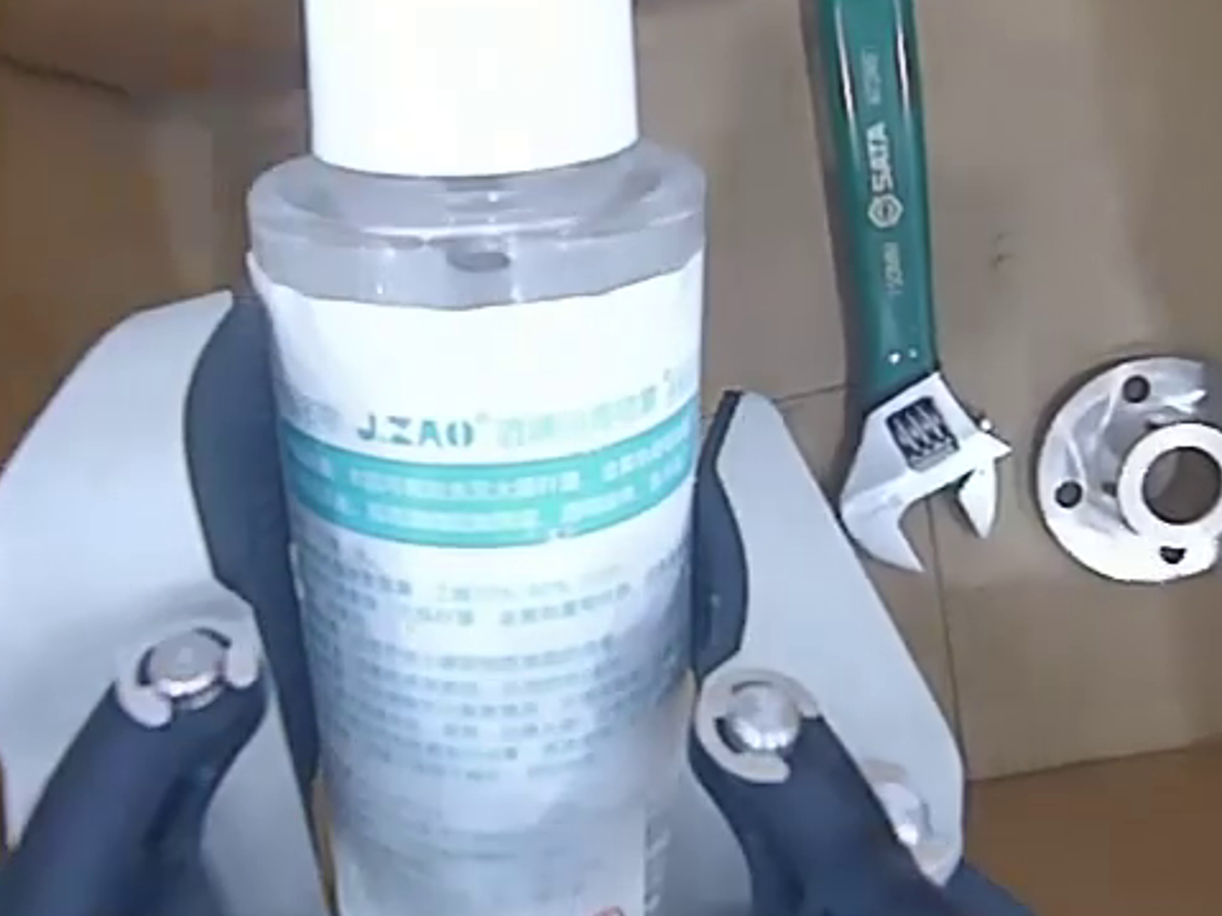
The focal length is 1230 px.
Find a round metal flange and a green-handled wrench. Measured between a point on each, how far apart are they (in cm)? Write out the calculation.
Round metal flange: at (1151, 470), depth: about 29.0 cm
Green-handled wrench: at (889, 218), depth: about 28.5 cm
Offset in the image plane: about 8.8 cm
Depth offset = 29.0 - 28.5 = 0.5 cm
Total distance = sqrt(offset in the image plane^2 + depth offset^2) = sqrt(8.8^2 + 0.5^2) = 8.8 cm
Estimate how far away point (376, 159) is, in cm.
10.1
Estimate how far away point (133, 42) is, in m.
0.241
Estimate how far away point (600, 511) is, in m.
0.109
